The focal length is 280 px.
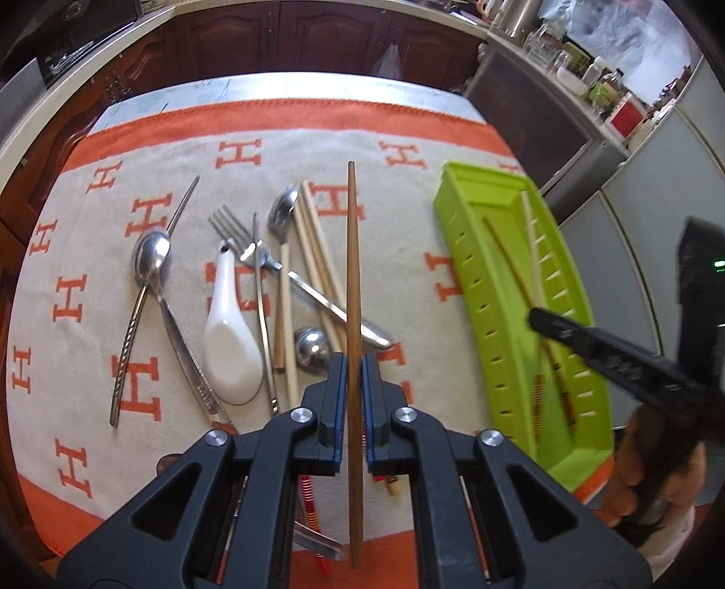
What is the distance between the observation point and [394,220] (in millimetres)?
240

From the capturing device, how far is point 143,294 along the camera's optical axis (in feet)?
0.55

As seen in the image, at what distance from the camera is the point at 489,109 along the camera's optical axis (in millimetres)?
751

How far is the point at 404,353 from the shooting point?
0.19m

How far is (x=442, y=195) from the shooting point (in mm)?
238

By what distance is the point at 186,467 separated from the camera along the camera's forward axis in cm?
5.0

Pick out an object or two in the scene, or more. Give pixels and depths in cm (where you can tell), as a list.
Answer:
- brown chopstick (352, 281)
- white ceramic spoon (229, 336): 15.7 cm
- fork (263, 258): 20.0 cm
- cloth (399, 216): 24.3 cm

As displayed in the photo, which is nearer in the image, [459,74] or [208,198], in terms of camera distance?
[208,198]

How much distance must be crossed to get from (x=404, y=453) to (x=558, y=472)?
0.750 feet

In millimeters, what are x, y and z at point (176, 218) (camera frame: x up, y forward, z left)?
(57, 199, 153)

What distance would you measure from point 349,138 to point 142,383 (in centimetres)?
30.3

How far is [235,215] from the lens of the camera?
213 mm

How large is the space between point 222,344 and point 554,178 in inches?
31.24

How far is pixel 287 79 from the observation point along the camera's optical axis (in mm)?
331

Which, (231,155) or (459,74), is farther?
(459,74)

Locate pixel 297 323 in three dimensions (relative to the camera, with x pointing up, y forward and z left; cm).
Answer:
(-2.6, 18.7, 3.9)

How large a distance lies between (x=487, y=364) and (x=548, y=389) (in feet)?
0.28

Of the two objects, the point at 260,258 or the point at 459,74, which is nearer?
the point at 260,258
